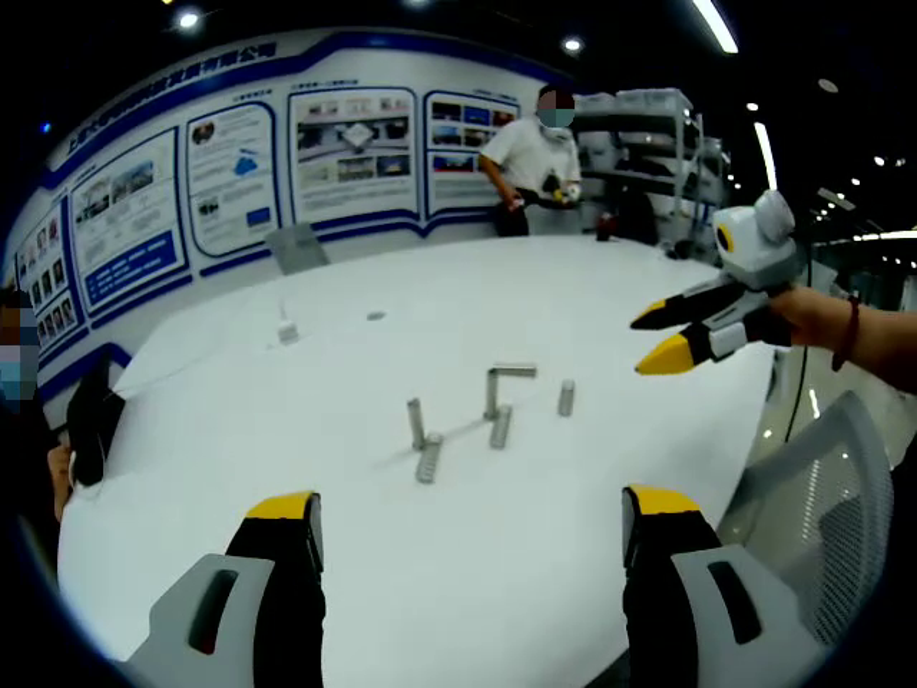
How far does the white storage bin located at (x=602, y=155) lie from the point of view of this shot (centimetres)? 205
